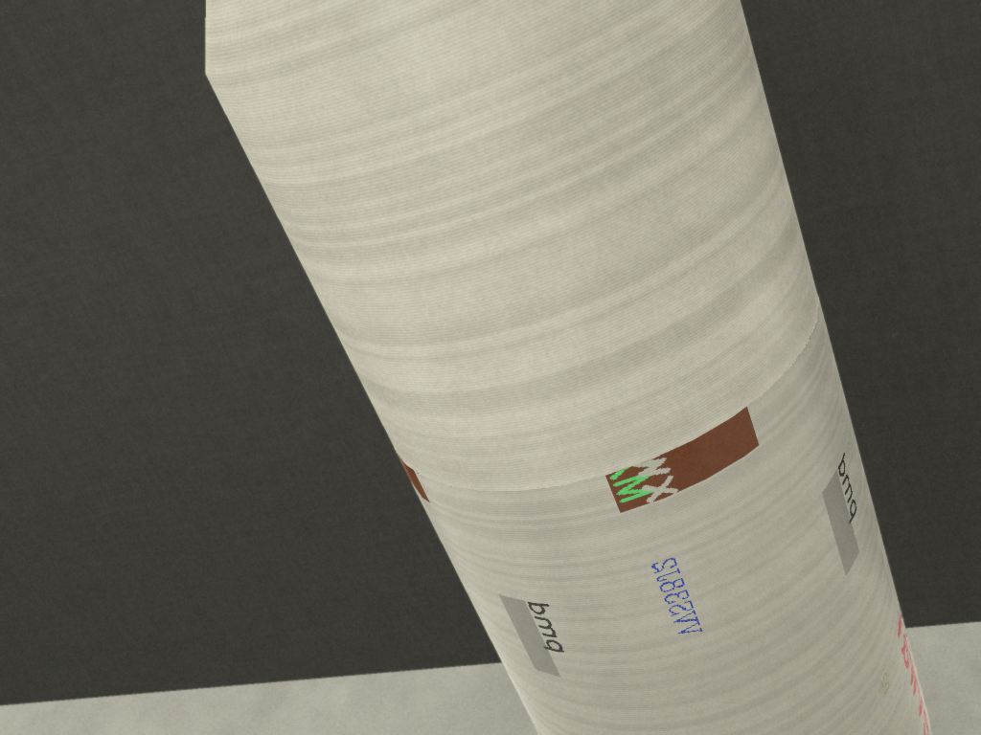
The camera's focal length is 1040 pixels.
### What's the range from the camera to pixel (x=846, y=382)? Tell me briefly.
From the viewpoint of this photo, pixel (x=846, y=382) is 43.6 cm away.

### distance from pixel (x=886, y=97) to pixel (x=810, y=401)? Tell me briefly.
The estimated distance from pixel (x=810, y=401) to pixel (x=886, y=97) is 23.0 cm.

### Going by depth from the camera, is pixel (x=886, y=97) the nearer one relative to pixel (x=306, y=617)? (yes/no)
Yes.

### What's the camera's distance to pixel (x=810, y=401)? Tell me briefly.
The z-distance from the camera to pixel (x=810, y=401) is 18.3 cm.

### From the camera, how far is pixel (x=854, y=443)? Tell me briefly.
The range from the camera to pixel (x=854, y=443) is 20.4 cm.

